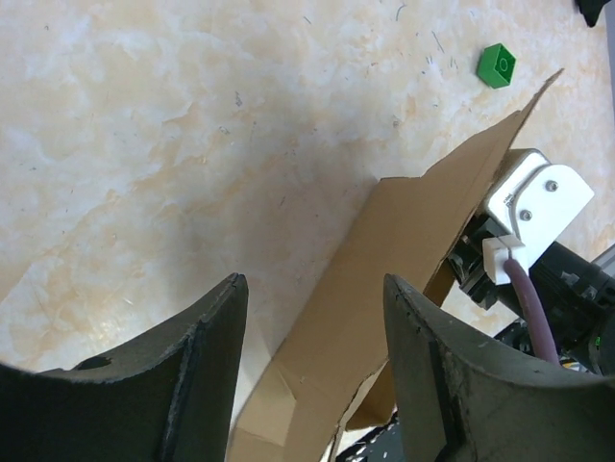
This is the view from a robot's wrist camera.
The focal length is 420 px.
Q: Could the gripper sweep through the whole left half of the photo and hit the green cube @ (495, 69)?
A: No
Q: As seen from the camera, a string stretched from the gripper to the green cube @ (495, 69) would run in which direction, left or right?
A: Right
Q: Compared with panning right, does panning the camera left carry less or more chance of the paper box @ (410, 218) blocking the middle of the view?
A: Less
